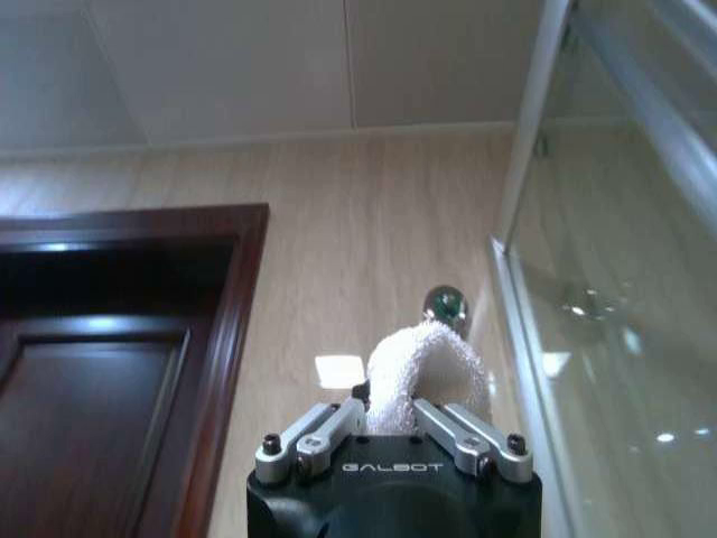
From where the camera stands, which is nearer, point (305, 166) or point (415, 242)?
point (415, 242)

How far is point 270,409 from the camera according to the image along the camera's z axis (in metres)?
0.511

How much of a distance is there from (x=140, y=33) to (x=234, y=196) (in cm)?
26.3

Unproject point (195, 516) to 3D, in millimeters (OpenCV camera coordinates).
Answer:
(-198, 218, 442)

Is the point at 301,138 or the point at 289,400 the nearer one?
the point at 289,400

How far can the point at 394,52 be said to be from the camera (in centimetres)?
65.3

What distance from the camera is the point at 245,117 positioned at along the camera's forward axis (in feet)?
2.439

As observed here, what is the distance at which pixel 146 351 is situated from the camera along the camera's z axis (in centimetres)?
67.0

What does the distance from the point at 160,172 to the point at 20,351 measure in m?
0.358

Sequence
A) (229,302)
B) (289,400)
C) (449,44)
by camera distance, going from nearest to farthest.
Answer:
(289,400) → (229,302) → (449,44)

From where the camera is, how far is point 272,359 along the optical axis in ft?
1.781

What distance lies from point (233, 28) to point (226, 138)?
182 mm

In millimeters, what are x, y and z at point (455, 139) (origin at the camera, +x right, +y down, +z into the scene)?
(194, -206, 726)

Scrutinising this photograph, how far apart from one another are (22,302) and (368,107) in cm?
74.3

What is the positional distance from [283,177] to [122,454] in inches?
17.77

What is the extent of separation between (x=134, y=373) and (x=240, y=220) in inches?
11.06

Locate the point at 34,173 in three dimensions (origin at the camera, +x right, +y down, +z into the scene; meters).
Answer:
(-0.708, -0.170, 0.796)

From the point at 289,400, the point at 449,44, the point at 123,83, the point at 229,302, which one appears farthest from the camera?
the point at 123,83

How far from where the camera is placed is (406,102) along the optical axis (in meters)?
0.710

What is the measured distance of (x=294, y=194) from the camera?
697 millimetres

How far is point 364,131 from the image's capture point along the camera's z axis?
75.0cm

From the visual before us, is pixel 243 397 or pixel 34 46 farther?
pixel 34 46

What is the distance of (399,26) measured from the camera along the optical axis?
626 mm
